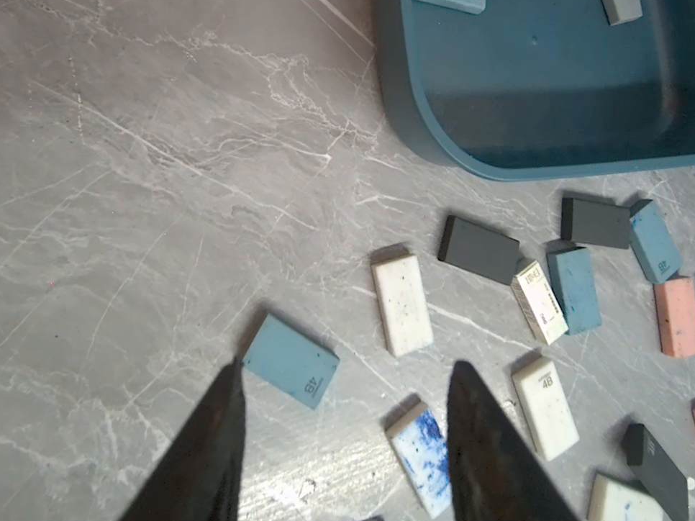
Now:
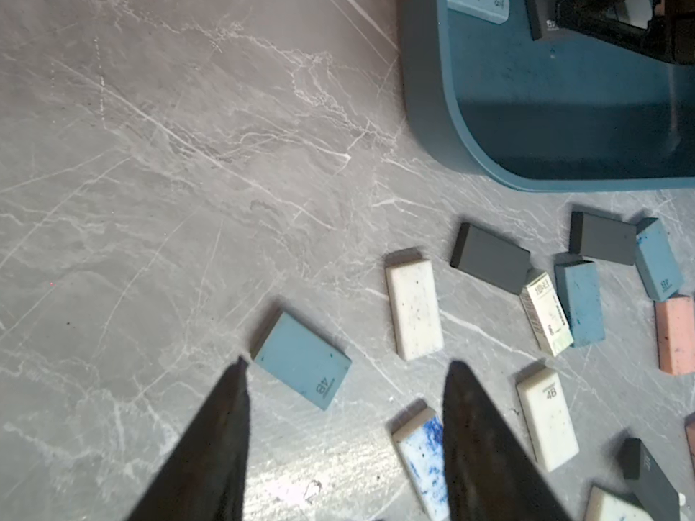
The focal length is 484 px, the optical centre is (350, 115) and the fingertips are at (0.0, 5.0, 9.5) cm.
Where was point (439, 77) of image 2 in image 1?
[407, 73]
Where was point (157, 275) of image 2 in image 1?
[142, 284]
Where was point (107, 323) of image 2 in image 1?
[95, 334]
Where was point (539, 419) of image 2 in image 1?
[536, 408]
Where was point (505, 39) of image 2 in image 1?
[483, 29]
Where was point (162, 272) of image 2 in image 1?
[146, 281]
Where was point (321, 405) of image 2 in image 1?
[310, 404]
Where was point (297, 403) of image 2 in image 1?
[287, 404]
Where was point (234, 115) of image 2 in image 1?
[211, 123]
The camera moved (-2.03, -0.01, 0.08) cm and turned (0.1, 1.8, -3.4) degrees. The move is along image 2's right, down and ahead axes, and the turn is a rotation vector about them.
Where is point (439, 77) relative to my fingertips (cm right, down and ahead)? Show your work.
Same point in image 1: (407, 73)
Lens distortion: small
Corrected for the turn = (407, 73) rotated by (-0.1, -1.8, 3.4) degrees = (394, 77)
Parallax in x = 394 − 439 = -45 px
Pixels from centre = 394 − 350 = 44 px
Depth = (focal length × move right − pixels from centre × move ahead) ÷ parallax = (484 × (-2.03) − 44 × 0.08) ÷ (-45) = (-982.52 − 3.52) ÷ (-45) = -986.04 ÷ (-45) = 21.9 cm
Right of the camera = (x − centre x) × depth ÷ focal length = (439 − 350) × 21.9 ÷ 484 = 4.0 cm
Down from the camera = (y − centre y) × depth ÷ focal length = (77 − 115) × 21.9 ÷ 484 = -1.7 cm
Offset = (right, down, depth) − fingertips = (4.0, -1.7, 21.9) − (0.0, 5.0, 9.5) = (4.0, -6.7, 12.4) cm
Between the fingers? no
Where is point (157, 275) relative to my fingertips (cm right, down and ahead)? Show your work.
Same point in image 1: (142, 284)
Lens distortion: small
Corrected for the turn = (142, 284) rotated by (-0.1, -1.8, 3.4) degrees = (114, 274)
Parallax in x = 114 − 157 = -43 px
Pixels from centre = 114 − 350 = -236 px
Depth = (focal length × move right − pixels from centre × move ahead) ÷ parallax = (484 × (-2.03) − (-236) × 0.08) ÷ (-43) = (-982.52 − (-18.88)) ÷ (-43) = -963.64 ÷ (-43) = 22.4 cm
Right of the camera ≈ -8.9 cm
Down from the camera ≈ 6.9 cm
Offset = (right, down, depth) − fingertips = (-8.9, 6.9, 22.4) − (0.0, 5.0, 9.5) = (-8.9, 1.9, 12.9) cm
Between the fingers? no
